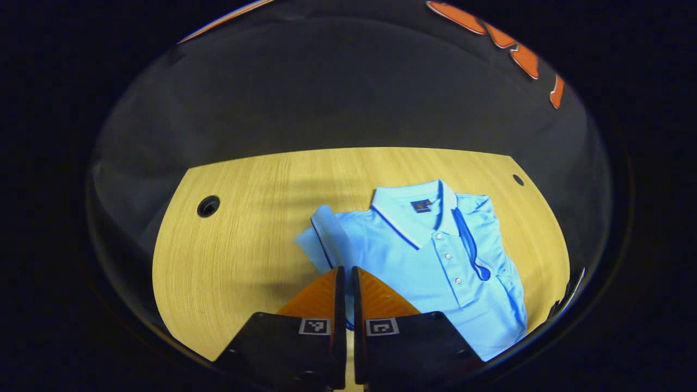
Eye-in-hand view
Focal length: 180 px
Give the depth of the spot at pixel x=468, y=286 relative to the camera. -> In camera coordinates, the spot at pixel x=468, y=286 has a depth of 0.179 metres.
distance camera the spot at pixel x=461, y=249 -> Along the camera's viewing axis, the spot at pixel x=461, y=249 is 0.222 metres out.
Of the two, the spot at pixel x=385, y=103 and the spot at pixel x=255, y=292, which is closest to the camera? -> Of the spot at pixel x=385, y=103 and the spot at pixel x=255, y=292, the lower depth value goes to the spot at pixel x=255, y=292.
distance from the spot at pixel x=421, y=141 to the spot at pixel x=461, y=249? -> A straight line from the spot at pixel x=421, y=141 to the spot at pixel x=461, y=249 would be 0.286 metres long.
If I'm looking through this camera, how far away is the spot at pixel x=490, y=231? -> The distance from the camera to the spot at pixel x=490, y=231 is 0.234 metres.
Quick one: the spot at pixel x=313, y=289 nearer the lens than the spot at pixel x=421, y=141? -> yes
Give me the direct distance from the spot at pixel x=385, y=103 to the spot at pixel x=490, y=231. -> The distance of the spot at pixel x=385, y=103 from the spot at pixel x=490, y=231 is about 0.321 metres.
